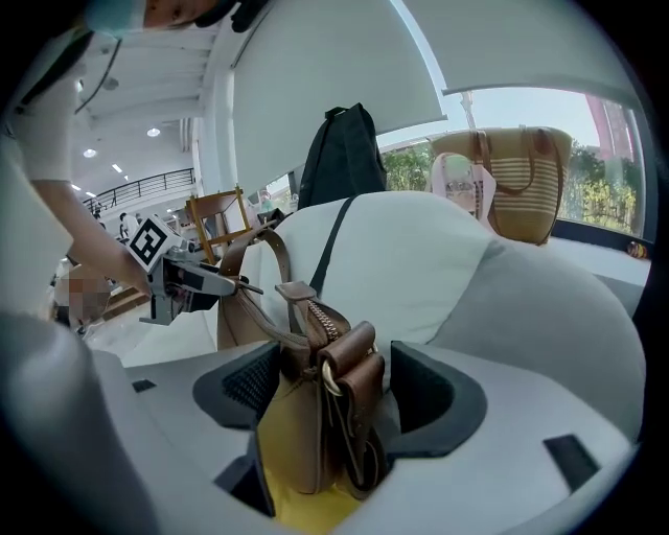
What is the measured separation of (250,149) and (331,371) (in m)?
1.519

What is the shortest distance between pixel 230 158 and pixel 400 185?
5.322 ft

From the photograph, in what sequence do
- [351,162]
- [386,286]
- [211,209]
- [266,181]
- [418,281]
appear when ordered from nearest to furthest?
[418,281] → [386,286] → [351,162] → [211,209] → [266,181]

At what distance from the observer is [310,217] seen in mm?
336

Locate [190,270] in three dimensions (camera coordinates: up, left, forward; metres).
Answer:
(-0.009, 0.185, 0.160)

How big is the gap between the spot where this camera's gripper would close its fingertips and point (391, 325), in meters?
0.093

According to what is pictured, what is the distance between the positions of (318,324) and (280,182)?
1.083 metres

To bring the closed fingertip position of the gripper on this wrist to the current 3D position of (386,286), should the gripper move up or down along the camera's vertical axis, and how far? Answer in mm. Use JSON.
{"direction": "up", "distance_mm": 24}

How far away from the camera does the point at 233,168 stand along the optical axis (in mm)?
1267

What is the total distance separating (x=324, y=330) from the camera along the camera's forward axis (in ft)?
0.310

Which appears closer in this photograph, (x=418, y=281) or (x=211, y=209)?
(x=418, y=281)

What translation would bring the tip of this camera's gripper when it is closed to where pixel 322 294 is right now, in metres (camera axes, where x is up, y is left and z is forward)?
(0.001, 0.013, 0.150)

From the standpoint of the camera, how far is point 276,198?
0.968 m

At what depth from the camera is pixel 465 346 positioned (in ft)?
0.324

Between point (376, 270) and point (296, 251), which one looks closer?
point (376, 270)

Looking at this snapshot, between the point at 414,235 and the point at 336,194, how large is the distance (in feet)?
1.083

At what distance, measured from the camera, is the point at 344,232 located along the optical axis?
255 mm

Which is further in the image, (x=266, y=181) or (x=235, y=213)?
(x=235, y=213)

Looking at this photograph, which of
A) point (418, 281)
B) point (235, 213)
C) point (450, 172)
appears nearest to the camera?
point (418, 281)

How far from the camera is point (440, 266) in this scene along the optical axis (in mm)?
146

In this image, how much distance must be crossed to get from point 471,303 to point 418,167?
645 mm

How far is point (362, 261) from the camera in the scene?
0.216 metres

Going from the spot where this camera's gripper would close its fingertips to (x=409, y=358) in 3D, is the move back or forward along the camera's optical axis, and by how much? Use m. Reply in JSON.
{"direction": "back", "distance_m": 0.029}

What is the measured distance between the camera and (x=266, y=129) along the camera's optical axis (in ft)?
2.701

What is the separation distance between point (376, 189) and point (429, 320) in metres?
0.333

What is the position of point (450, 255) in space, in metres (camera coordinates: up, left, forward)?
(0.008, -0.120, 0.142)

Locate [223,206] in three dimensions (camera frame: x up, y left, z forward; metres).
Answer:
(0.384, 0.756, 0.898)
